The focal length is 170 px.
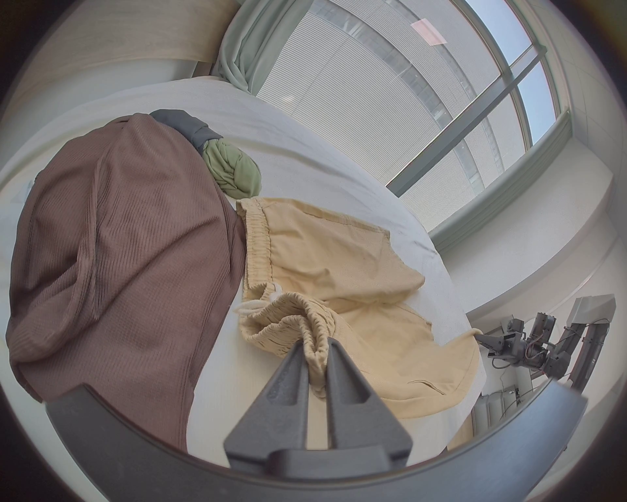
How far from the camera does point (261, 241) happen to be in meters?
0.203

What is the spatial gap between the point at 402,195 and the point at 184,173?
5.171 feet

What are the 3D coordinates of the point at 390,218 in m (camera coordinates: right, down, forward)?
(0.355, -0.153, 0.731)

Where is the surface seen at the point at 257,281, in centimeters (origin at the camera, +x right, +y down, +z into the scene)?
(-6.5, 3.5, 18.8)

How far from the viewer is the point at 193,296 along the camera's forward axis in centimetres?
13.5

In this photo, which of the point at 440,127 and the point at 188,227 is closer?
the point at 188,227

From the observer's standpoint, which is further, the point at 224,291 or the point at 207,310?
the point at 224,291

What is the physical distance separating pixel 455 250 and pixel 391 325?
2.016m

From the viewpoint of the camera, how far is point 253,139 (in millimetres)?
386

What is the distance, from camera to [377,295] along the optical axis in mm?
273

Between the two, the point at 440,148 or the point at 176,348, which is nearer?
the point at 176,348

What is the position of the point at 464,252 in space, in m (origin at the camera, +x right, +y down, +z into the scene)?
(1.715, 0.008, 1.526)

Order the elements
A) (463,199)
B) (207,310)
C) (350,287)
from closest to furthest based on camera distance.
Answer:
1. (207,310)
2. (350,287)
3. (463,199)

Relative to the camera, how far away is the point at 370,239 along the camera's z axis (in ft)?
1.374

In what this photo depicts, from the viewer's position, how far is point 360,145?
1.129 meters

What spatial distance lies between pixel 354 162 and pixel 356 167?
9.7cm

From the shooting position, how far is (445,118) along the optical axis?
0.894 meters

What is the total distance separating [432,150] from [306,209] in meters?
1.432

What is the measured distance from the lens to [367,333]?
240 mm

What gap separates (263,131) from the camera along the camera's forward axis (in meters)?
0.459

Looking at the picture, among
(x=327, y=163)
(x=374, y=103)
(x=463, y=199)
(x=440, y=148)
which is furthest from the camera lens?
(x=463, y=199)

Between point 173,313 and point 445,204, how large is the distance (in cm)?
198.4

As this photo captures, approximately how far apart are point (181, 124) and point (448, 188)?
186.9 centimetres
